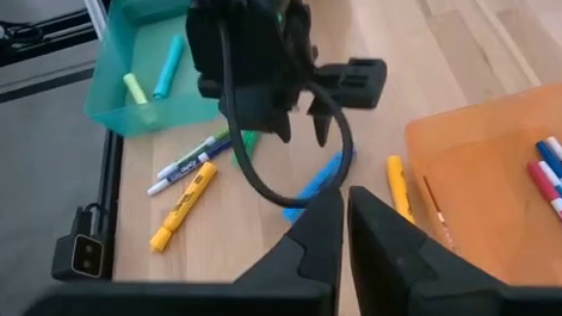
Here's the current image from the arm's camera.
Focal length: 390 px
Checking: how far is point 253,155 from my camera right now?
Approx. 517 millimetres.
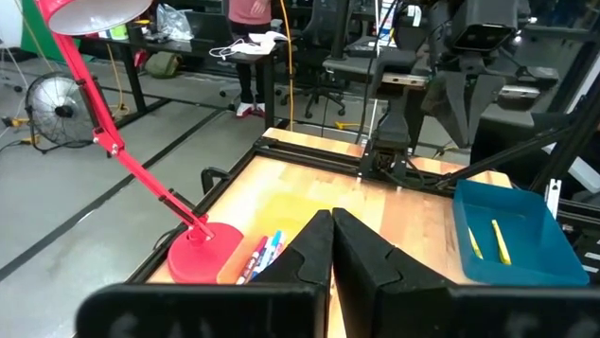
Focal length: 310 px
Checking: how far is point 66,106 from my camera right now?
Approx. 2375 millimetres.
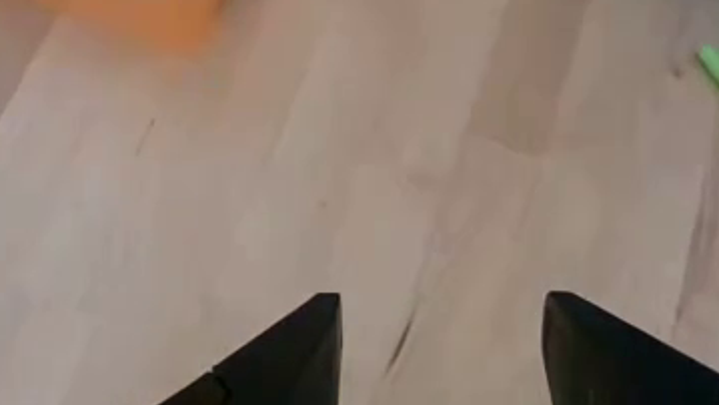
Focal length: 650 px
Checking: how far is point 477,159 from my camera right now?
Approx. 358 millimetres.
